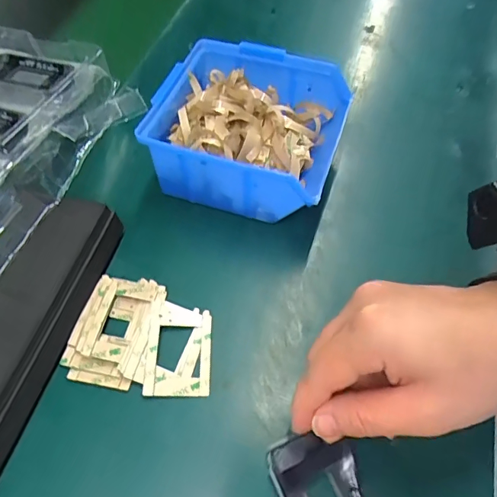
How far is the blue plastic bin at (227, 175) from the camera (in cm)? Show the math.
Edge pixels: (150, 102), (334, 152)
True size ≈ 14.7 cm
Size in pixels = √((334 - 150)² + (152 - 102)²) = 191 px
Focal length ≈ 440 px
Depth = focal length × true size / size in pixels = 440 × 14.7 / 191 = 33.9 cm
